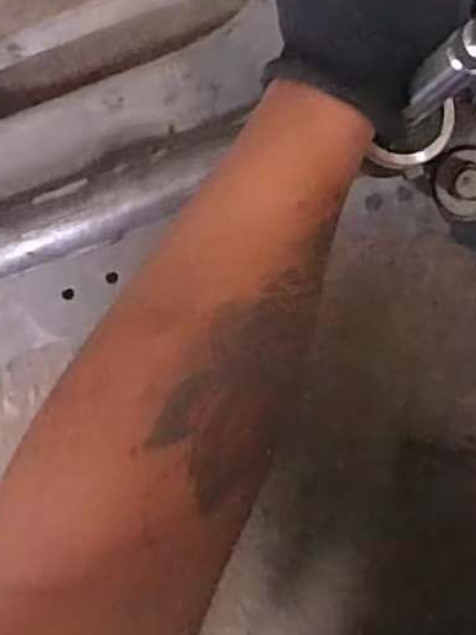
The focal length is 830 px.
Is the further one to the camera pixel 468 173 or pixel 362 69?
pixel 468 173

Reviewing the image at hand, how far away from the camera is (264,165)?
31.9 centimetres

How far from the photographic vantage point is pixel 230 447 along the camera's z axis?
29.5cm

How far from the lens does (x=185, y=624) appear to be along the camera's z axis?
27.8 centimetres

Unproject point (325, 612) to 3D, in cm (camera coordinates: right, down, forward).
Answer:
(6.4, 20.0, 61.3)

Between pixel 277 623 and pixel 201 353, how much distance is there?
0.383 meters

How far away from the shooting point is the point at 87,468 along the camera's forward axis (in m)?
0.275

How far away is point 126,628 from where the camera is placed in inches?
10.35

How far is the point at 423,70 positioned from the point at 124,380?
17.1cm

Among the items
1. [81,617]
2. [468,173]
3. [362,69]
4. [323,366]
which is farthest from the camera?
[323,366]

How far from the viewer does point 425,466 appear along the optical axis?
58.6 cm

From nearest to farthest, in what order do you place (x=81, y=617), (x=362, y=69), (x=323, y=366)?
(x=81, y=617)
(x=362, y=69)
(x=323, y=366)

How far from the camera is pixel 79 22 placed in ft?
1.664

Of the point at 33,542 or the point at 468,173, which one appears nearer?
the point at 33,542

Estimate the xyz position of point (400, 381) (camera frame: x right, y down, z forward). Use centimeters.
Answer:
(11.3, 4.2, 57.4)

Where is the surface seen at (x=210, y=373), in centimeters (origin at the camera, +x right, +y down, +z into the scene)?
(-0.8, 1.8, 29.2)

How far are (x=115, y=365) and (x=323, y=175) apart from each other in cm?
10.8

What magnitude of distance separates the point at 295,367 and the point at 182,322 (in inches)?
1.88

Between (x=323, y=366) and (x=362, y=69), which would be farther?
(x=323, y=366)

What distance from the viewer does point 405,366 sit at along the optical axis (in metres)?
0.571

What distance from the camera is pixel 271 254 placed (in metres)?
0.308

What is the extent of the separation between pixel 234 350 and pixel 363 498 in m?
0.329

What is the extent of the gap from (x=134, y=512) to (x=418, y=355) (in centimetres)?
33.4
